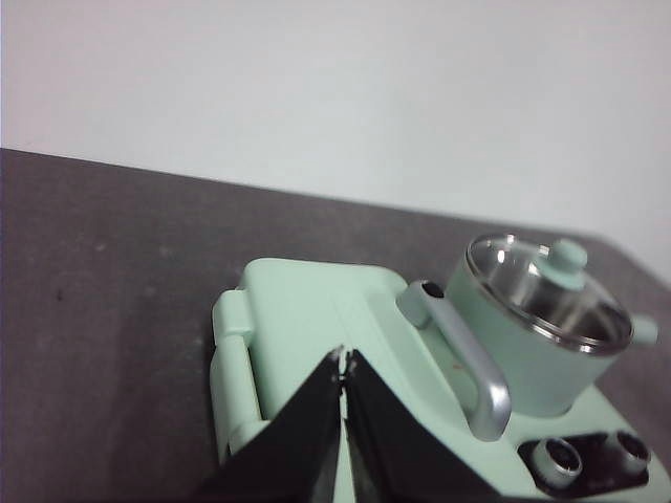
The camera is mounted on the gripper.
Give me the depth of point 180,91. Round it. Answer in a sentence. The depth is 63 cm.
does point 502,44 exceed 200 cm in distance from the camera no
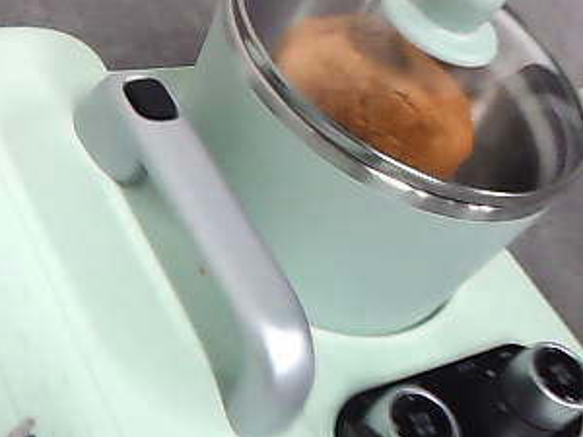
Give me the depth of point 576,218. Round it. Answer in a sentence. The depth is 61 cm.
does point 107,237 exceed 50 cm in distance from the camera no
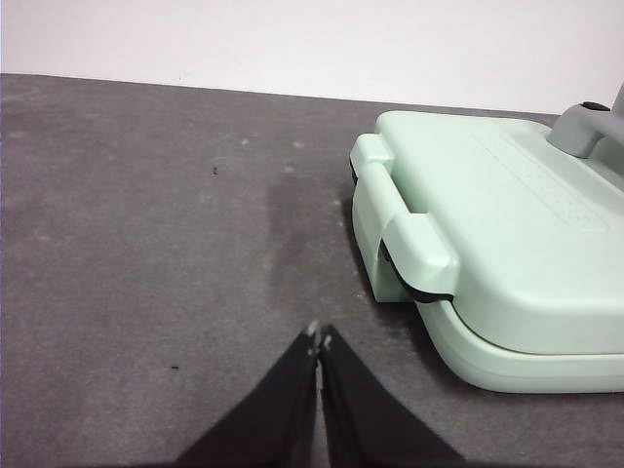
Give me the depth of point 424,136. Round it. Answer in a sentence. The depth is 34 cm.
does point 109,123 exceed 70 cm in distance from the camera no
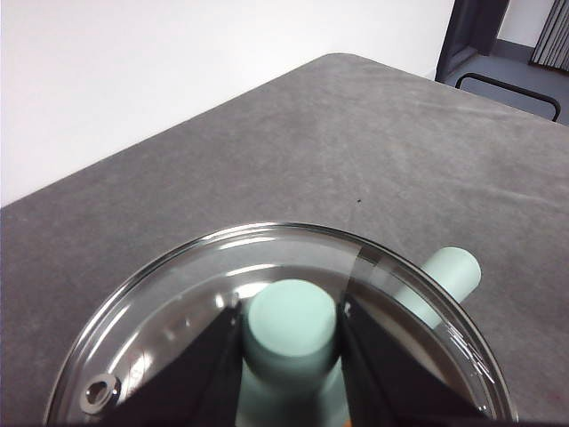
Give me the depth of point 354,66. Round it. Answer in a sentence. The depth is 76 cm.
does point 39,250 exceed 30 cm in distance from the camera yes
